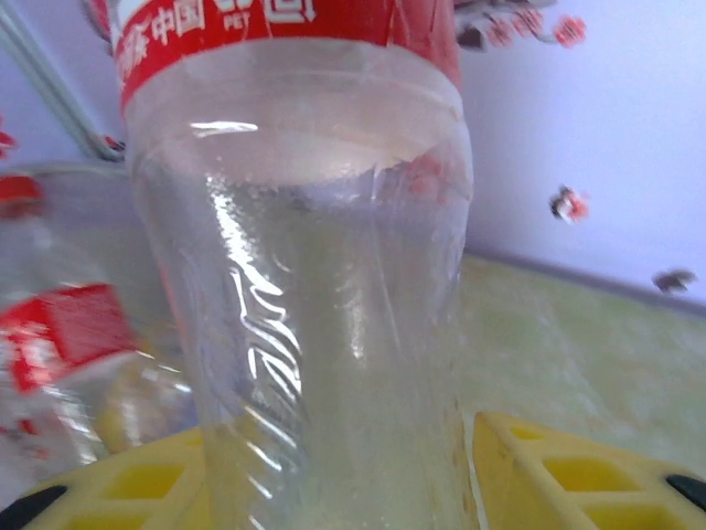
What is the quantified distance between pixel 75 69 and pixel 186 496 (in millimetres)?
761

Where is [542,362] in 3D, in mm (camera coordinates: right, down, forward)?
(196, 102, 450)

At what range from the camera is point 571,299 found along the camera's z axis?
489 mm

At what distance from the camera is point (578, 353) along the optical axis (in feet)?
1.481

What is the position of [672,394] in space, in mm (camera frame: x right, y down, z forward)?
(310, 126, 416)

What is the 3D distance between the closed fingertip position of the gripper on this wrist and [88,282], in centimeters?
17.6

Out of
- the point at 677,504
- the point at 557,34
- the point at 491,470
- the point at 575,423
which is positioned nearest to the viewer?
the point at 677,504

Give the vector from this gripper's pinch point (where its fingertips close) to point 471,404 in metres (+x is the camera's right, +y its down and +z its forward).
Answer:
(0.115, 0.103, 0.339)

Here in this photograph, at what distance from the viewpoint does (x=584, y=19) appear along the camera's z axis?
12.61 inches

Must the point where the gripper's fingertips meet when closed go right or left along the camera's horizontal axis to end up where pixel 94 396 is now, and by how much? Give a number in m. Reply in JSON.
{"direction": "left", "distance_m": 0.124}

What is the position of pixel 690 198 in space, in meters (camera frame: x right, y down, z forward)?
(0.305, -0.062, 0.388)

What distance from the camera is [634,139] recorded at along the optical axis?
37.0 centimetres

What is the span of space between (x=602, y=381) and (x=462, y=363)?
139 mm

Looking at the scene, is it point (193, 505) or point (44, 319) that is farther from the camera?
point (44, 319)

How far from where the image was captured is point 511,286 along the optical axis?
50.8 centimetres

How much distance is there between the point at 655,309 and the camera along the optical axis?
0.471 metres

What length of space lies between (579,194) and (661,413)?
22.5cm

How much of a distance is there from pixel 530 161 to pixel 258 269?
0.425 meters

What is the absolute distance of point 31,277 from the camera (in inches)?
8.38

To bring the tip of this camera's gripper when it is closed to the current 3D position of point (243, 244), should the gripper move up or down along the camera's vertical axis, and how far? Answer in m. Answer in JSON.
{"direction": "up", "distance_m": 0.040}

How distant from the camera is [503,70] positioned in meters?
0.373

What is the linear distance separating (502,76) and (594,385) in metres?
0.313

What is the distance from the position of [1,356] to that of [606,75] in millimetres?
447

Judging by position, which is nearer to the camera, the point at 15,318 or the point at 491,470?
the point at 491,470

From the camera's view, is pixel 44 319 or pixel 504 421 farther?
pixel 44 319

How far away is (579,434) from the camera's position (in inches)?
15.92

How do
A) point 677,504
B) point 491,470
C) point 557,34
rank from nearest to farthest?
1. point 677,504
2. point 491,470
3. point 557,34
